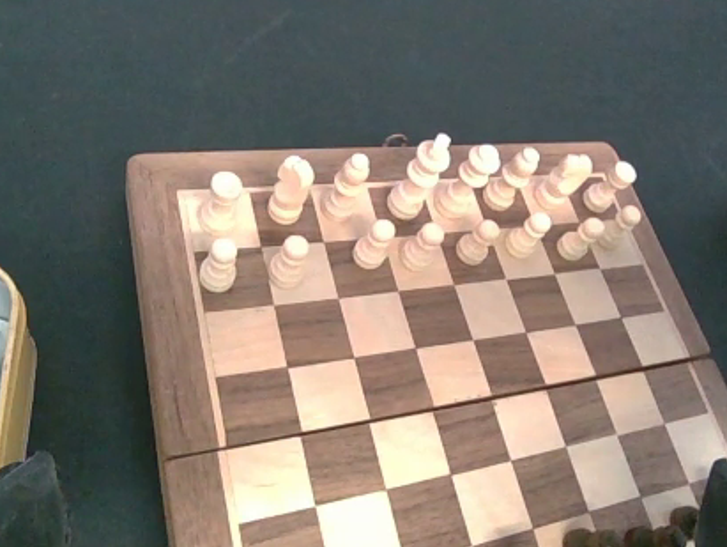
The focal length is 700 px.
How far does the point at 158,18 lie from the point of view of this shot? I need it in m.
0.40 m

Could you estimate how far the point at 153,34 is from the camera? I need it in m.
0.39 m

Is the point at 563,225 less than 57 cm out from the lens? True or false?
True

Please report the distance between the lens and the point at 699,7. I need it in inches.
23 in

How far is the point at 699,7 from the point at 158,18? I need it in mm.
462 mm

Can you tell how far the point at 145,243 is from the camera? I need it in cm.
31 cm

